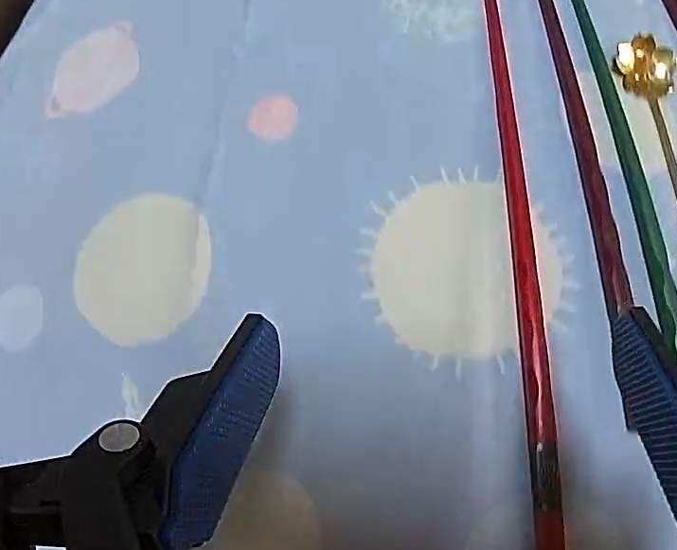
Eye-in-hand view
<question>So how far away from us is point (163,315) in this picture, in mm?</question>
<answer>184 mm.</answer>
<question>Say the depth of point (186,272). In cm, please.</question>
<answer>18.9 cm.</answer>
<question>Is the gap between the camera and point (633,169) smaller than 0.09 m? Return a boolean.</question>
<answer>False</answer>
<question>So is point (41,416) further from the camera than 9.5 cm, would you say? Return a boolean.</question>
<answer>True</answer>
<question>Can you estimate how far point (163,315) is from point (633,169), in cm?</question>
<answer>16.7 cm.</answer>
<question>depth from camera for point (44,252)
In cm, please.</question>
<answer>19.5 cm.</answer>
